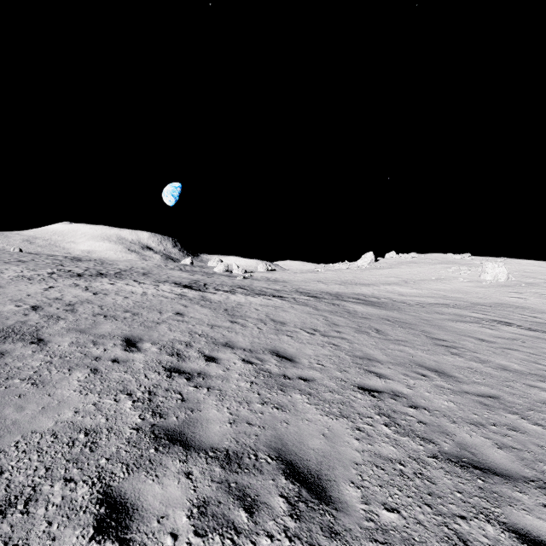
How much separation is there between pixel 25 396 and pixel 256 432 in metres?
3.61

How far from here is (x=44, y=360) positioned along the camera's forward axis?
218 inches

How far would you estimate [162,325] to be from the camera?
916cm

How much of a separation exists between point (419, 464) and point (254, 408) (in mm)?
2469

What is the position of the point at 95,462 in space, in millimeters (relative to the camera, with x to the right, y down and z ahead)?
(-1995, 2139, 3076)

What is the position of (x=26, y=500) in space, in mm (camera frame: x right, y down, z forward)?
(-2299, 2116, 2541)

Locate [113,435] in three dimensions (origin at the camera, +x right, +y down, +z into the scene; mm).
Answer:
(-2084, 2117, 3557)

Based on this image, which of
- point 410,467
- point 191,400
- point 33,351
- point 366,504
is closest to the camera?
point 366,504

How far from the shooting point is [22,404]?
3988 mm

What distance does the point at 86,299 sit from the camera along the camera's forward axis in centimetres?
1234

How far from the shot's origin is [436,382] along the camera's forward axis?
656 centimetres

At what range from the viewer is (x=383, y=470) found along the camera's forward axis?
11.3 feet

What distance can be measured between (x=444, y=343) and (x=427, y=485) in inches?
332

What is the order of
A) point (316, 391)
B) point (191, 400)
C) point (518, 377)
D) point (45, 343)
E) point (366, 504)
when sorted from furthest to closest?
1. point (518, 377)
2. point (45, 343)
3. point (316, 391)
4. point (191, 400)
5. point (366, 504)

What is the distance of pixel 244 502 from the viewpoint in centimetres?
279

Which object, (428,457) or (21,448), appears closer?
(21,448)

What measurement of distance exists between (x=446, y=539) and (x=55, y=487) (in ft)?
12.6

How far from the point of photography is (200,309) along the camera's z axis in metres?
12.6

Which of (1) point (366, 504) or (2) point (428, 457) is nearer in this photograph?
(1) point (366, 504)

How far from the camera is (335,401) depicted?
5.13 m

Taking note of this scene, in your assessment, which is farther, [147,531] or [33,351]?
[33,351]

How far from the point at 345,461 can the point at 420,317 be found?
14.2 m

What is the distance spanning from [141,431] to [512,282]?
4151 centimetres
